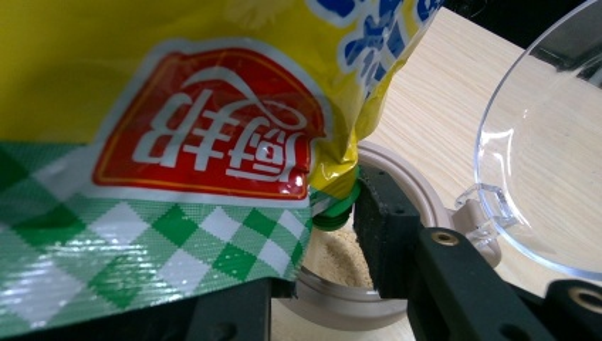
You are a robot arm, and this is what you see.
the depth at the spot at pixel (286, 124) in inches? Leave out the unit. 2.7
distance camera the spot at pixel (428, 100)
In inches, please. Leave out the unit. 13.3
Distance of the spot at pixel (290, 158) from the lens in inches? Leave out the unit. 2.8
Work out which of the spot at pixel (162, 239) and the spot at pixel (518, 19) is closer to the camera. spot at pixel (162, 239)
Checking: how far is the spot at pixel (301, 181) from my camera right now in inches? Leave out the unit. 2.9
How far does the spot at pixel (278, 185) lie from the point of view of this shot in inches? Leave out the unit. 2.8
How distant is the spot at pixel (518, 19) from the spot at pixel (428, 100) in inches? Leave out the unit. 63.0
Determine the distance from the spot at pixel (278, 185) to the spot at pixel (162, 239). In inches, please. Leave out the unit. 1.0
